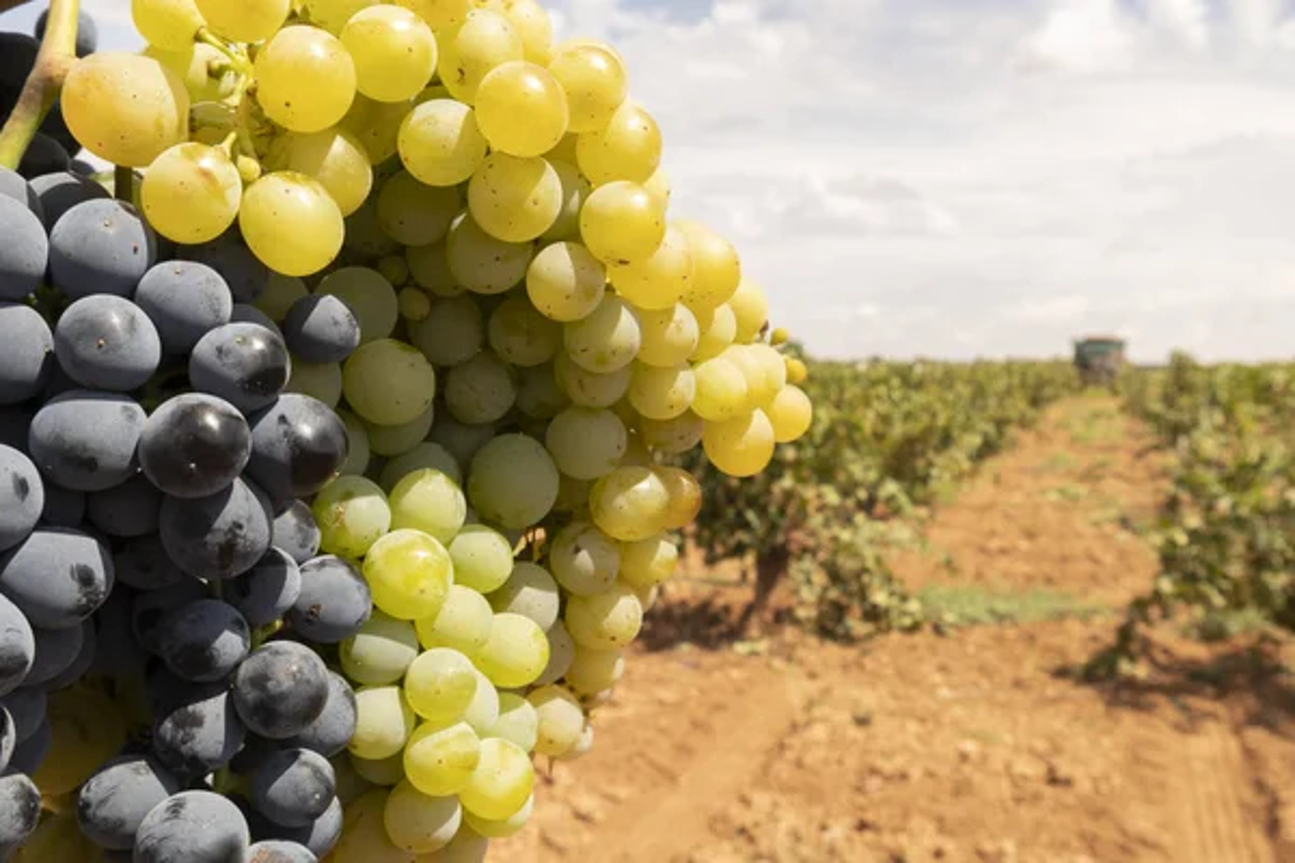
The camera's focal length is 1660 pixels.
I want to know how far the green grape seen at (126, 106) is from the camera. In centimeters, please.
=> Approximately 23.9 cm.
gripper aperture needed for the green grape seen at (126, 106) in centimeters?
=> I'd put it at 1.6 cm.
